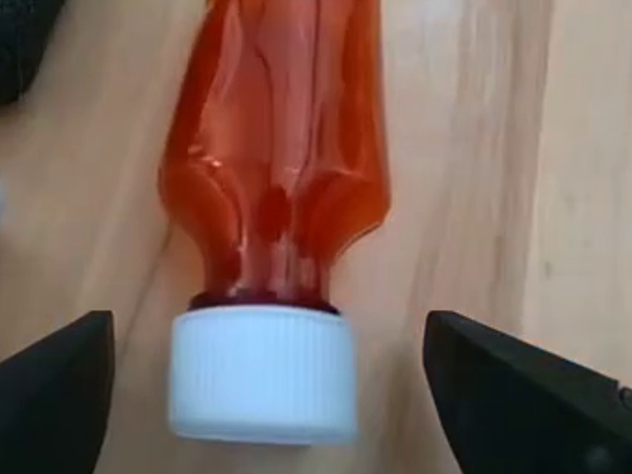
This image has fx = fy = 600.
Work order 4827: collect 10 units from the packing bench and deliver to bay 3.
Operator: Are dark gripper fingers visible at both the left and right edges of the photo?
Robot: Yes, a dark gripper finger can be seen on each side.
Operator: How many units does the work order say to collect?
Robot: 10 units
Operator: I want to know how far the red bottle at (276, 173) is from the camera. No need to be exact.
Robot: 10 centimeters
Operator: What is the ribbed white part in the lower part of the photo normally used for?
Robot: Closing a container
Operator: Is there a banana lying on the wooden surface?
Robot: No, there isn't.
